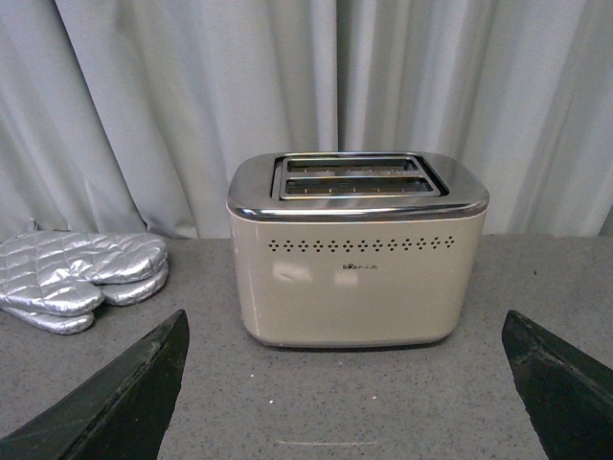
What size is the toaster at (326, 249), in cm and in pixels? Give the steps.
Physical size ≈ 23.3 cm
Opposite edges: (234, 249), (475, 249)
Size in pixels = 475 - 234 = 241 px
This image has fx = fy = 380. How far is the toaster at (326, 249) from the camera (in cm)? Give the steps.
Depth = focal length × physical size / size in pixels = 380 × 23.3 / 241 = 36.7 cm
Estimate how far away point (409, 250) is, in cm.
35.3
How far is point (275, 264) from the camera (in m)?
0.358
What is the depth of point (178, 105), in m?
0.560
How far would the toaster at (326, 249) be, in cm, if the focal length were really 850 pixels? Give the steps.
Depth = focal length × physical size / size in pixels = 850 × 23.3 / 241 = 82.2 cm
